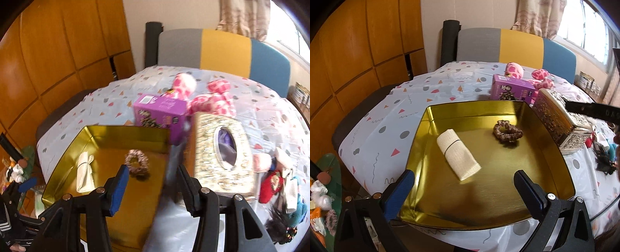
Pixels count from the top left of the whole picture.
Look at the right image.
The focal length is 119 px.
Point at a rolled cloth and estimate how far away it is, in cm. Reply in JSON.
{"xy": [458, 154], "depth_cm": 21.0}
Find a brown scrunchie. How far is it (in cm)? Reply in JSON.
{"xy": [508, 130], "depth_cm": 27.8}
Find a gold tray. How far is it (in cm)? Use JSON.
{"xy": [484, 203], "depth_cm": 17.5}
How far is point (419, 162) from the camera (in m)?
0.227
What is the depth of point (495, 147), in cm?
25.7
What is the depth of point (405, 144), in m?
0.276
